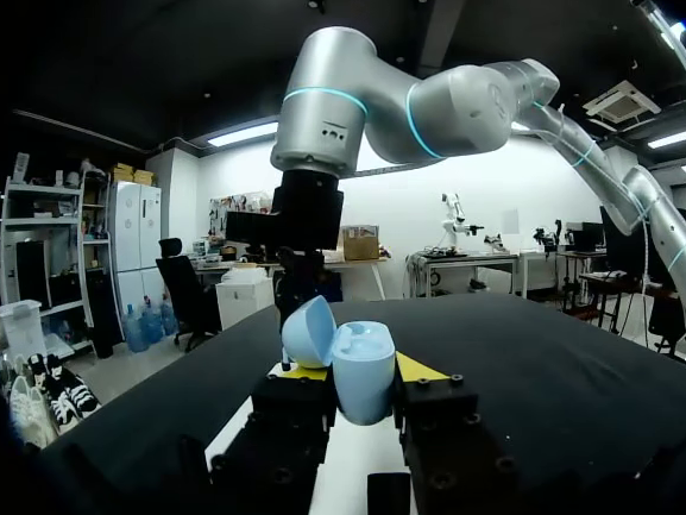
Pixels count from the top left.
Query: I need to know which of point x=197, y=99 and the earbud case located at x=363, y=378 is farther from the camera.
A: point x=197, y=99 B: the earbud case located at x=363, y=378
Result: A: point x=197, y=99
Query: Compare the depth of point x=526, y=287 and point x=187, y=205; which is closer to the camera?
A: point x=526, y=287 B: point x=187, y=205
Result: A: point x=526, y=287
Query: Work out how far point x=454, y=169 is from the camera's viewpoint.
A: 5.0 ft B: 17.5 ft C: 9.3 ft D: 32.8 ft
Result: C: 9.3 ft
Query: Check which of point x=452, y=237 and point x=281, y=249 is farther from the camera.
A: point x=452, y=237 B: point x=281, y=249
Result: A: point x=452, y=237
